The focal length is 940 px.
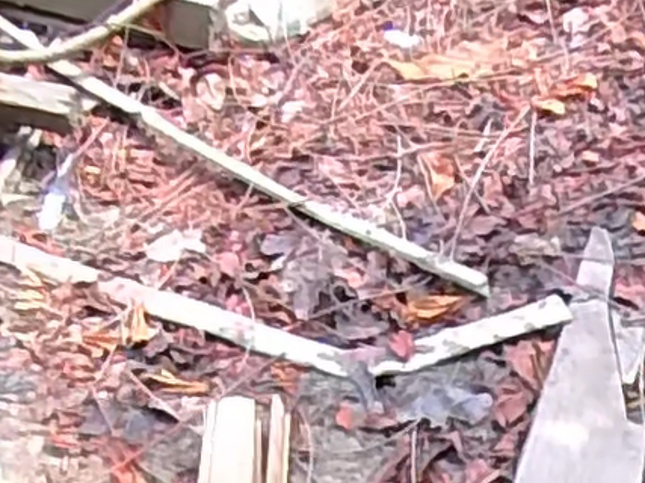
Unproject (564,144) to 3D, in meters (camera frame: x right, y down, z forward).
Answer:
(0.301, -0.121, 1.159)

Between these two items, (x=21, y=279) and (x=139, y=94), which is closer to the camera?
(x=21, y=279)

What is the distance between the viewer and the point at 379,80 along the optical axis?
133.9cm

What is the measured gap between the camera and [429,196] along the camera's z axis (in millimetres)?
1107

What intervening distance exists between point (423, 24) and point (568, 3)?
235 millimetres

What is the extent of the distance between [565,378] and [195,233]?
1.555 ft

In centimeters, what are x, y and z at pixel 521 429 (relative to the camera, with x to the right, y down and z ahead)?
(17.2, 16.2, 80.5)

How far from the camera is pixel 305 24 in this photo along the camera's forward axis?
150.0cm

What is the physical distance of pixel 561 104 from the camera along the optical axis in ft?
4.03

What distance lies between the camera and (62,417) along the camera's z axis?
0.88 metres

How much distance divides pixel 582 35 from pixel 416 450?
0.84m

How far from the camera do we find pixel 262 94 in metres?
1.38

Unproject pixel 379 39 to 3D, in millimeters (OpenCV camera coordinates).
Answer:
(90, -313, 1462)

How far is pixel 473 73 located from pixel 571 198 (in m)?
0.34

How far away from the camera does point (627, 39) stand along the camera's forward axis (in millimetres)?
1373

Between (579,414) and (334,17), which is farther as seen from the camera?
(334,17)

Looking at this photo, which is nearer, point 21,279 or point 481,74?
point 21,279

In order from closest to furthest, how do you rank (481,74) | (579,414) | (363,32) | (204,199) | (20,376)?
(579,414) → (20,376) → (204,199) → (481,74) → (363,32)

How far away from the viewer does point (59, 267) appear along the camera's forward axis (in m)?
1.05

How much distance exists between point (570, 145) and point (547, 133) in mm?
37

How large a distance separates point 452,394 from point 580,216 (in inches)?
12.55

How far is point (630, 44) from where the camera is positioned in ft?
4.46

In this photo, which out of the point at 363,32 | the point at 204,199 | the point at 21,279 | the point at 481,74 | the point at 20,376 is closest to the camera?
the point at 20,376
